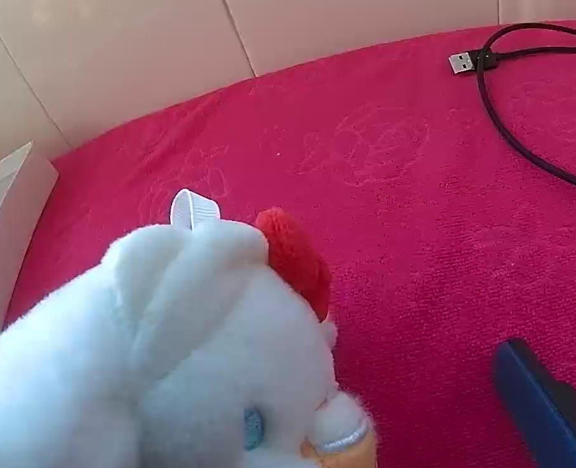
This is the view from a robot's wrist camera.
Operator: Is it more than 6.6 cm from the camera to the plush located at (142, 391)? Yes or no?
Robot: No
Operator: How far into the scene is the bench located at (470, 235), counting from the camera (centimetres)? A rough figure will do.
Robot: 14 cm
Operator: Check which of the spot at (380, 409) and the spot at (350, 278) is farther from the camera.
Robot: The spot at (350, 278)
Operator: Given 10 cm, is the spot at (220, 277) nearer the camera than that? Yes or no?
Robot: Yes
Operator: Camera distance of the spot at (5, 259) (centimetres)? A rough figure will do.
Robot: 23 cm
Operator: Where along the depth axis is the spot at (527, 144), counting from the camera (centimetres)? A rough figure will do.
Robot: 15 cm
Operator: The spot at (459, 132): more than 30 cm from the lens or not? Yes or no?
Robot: No
